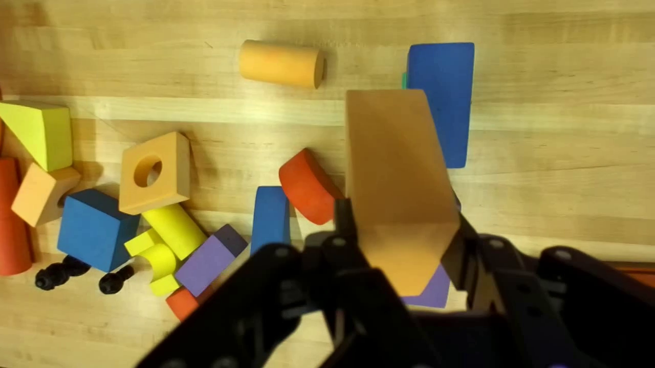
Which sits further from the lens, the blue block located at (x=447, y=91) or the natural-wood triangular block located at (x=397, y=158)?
the blue block
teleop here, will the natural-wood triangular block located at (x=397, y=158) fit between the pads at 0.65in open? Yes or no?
no
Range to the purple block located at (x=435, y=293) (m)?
roughly 0.252m
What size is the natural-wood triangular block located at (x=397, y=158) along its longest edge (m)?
roughly 0.094m
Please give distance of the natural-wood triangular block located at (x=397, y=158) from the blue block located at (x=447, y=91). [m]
roughly 0.096m
